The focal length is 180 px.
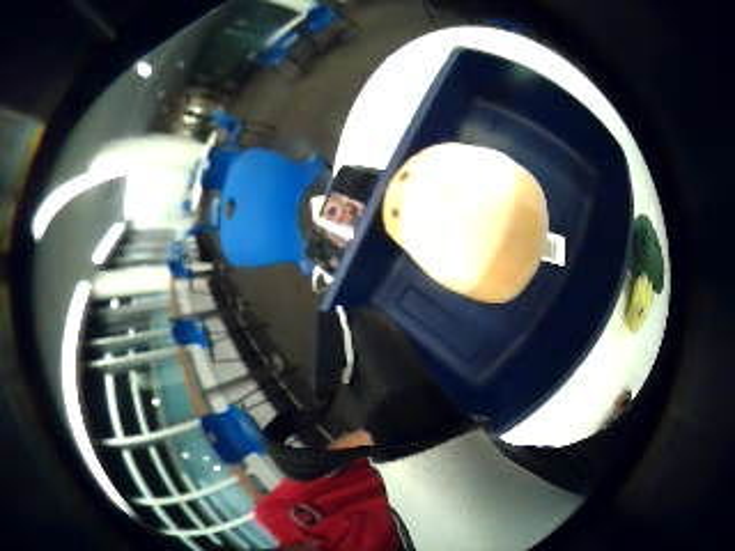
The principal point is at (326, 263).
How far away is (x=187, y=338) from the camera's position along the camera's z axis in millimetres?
1382

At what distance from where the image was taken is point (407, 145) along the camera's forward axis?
141mm

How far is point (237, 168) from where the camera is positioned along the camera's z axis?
0.642 m

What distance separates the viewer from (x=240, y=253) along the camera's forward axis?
2.077ft

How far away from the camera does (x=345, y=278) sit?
0.200 meters

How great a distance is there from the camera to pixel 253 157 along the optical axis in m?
0.607

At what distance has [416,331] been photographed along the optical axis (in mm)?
210

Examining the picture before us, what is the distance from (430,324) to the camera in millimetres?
201
